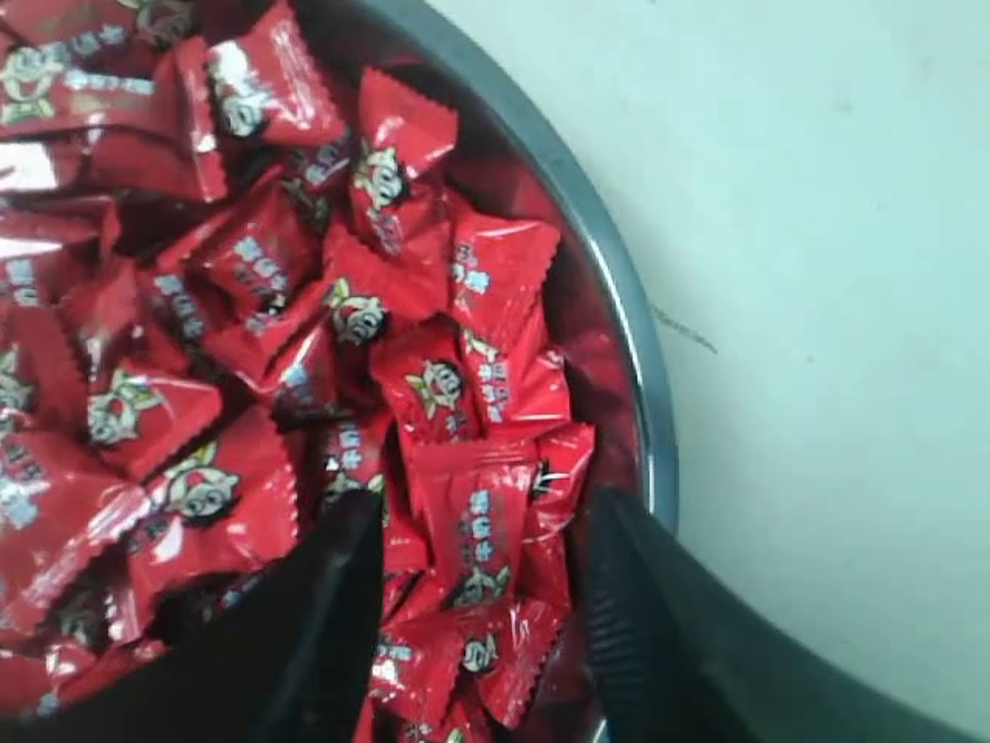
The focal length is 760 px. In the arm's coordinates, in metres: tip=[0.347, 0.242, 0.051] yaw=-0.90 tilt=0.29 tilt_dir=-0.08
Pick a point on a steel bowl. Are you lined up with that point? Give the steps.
Steel bowl: pixel (517, 169)
Spot straight below the gripper: (449, 463)
Gap right in the image ≈ 0.013 m
Gap up in the image ≈ 0.060 m
Image right, in the arm's axes = (cos(yaw), sin(yaw)) = (cos(-0.90), sin(-0.90)) = (0.622, -0.783)
Image up, in the arm's axes = (-sin(yaw), cos(yaw)) = (0.783, 0.622)
Move = gap right · image right + gap up · image up = 0.013 · (0.622, -0.783) + 0.060 · (0.783, 0.622) = (0.055, 0.027) m
Goal = tip + move = (0.347, 0.242) + (0.055, 0.027) = (0.402, 0.269) m
Length of the move = √(0.055² + 0.027²) = 0.061 m
Lined up (within 0.02 m)? 0.061 ≥ 0.02, so no
